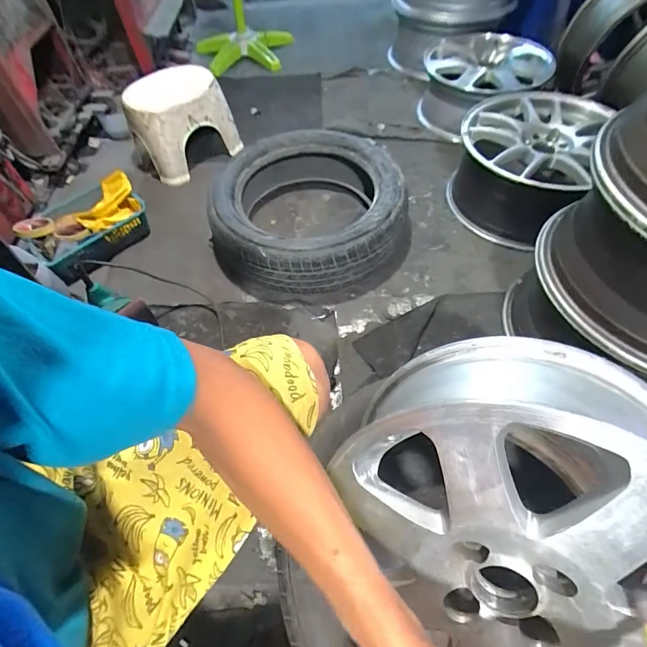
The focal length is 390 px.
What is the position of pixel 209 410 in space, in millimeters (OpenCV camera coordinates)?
(-81, 62, 281)

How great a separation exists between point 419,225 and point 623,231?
618 millimetres

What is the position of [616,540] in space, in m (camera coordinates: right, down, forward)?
(0.231, 0.171, 0.311)

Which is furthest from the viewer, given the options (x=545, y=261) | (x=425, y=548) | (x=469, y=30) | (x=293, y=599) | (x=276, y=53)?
(x=276, y=53)

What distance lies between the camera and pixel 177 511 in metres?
0.37

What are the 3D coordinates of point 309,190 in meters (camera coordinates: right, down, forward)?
(-0.045, -0.425, 1.256)

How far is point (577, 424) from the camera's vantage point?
30.8 centimetres

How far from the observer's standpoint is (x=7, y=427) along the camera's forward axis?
0.20 m

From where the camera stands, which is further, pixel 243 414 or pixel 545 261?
pixel 545 261

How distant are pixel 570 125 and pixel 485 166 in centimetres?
32.7

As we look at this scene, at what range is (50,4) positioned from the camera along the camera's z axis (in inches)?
52.03

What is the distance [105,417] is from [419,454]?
0.64 meters

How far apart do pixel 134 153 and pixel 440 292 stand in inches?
47.08

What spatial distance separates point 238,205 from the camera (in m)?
1.04

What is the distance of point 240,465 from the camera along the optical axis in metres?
0.28

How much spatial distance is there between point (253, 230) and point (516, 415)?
76.1cm

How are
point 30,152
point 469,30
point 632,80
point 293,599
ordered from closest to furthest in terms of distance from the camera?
point 293,599
point 632,80
point 30,152
point 469,30

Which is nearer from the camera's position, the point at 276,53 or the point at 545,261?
the point at 545,261

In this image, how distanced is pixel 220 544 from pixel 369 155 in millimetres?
1004

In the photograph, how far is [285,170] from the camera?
1.22 meters

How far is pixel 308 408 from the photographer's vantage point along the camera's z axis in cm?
35.3

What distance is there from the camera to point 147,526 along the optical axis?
37.2cm
